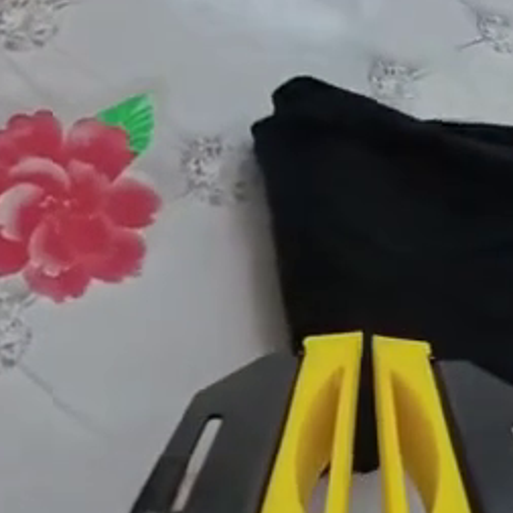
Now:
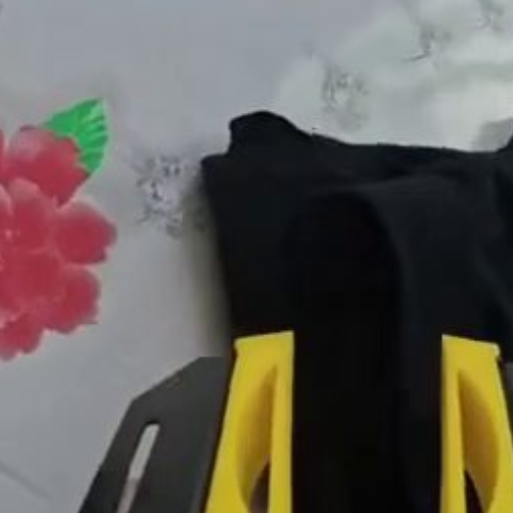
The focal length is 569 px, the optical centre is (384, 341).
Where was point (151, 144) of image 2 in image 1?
[194, 129]
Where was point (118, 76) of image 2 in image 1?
[164, 74]
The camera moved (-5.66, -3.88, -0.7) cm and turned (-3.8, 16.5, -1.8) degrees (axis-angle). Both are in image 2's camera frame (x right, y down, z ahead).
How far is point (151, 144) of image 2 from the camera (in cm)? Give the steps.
In image 1: (194, 129)
Lens distortion: too large to triangulate
Depth ~ 21.4 cm
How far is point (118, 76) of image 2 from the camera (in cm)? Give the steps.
In image 1: (164, 74)
Lens distortion: too large to triangulate
Depth ~ 20.3 cm
